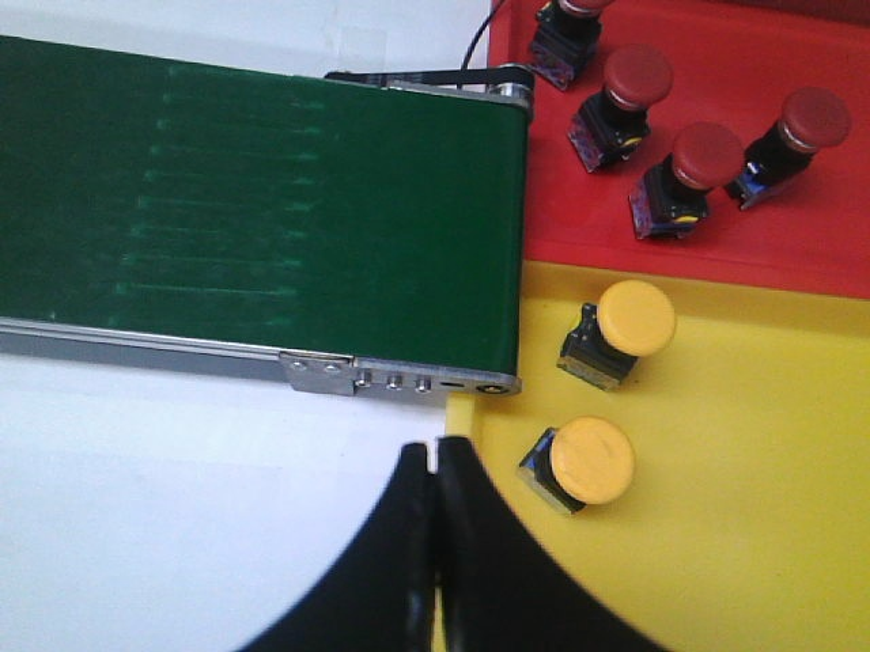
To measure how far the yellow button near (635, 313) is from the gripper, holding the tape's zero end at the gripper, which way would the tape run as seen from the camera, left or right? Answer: right
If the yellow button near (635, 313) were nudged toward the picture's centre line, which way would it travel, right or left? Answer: left
